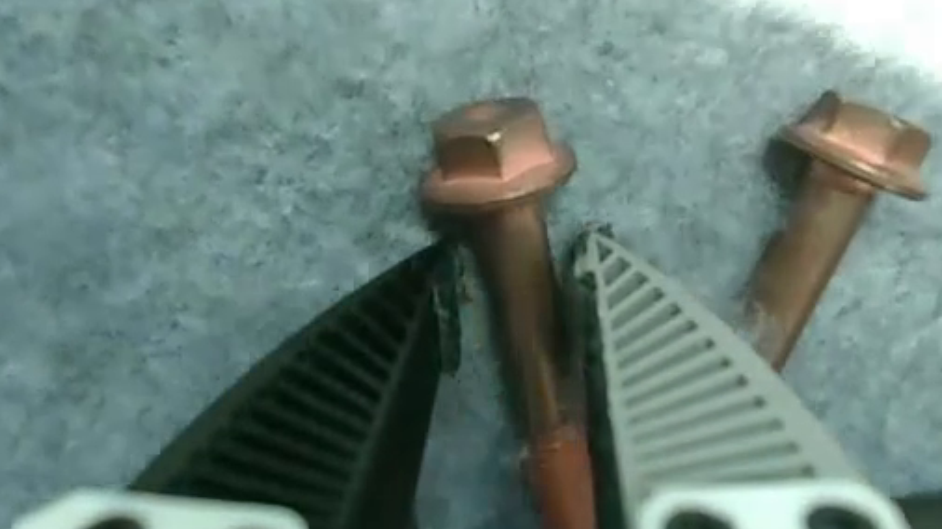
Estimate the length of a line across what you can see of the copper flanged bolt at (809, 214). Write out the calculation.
Actual size ≈ 3.0 cm
Edge pixels: (751, 285), (892, 116)
Size in pixels = √((892 - 751)² + (285 - 116)²) = 220 px
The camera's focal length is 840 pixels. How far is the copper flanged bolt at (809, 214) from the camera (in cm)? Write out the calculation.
Distance from the camera = focal length × actual size / size in pixels = 840 × 3.0 / 220 = 11.5 cm
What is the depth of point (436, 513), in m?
0.13
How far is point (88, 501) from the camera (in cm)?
7.4
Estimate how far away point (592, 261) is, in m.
0.11
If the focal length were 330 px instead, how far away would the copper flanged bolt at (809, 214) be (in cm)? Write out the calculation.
Distance from the camera = focal length × actual size / size in pixels = 330 × 3.0 / 220 = 4.5 cm
